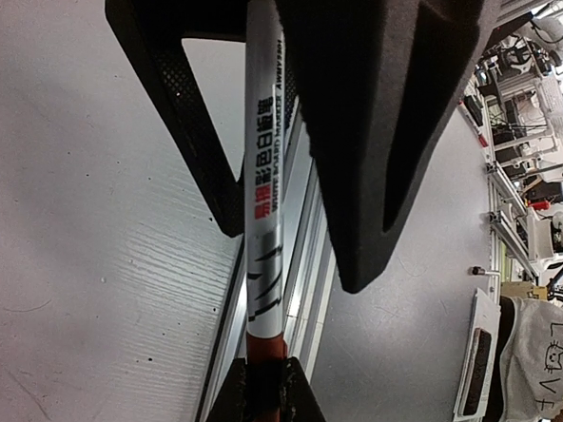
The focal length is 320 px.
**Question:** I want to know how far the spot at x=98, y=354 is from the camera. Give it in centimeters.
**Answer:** 18.0 centimeters

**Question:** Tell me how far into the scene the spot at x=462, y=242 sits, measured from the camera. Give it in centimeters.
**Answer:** 47.0 centimeters

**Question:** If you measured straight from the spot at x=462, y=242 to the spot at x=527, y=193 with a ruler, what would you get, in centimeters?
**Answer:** 332.1 centimeters

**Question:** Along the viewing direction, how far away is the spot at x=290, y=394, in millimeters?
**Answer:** 71 millimeters

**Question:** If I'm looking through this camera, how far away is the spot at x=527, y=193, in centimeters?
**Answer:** 280.0 centimeters

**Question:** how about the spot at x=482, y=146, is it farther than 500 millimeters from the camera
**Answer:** yes

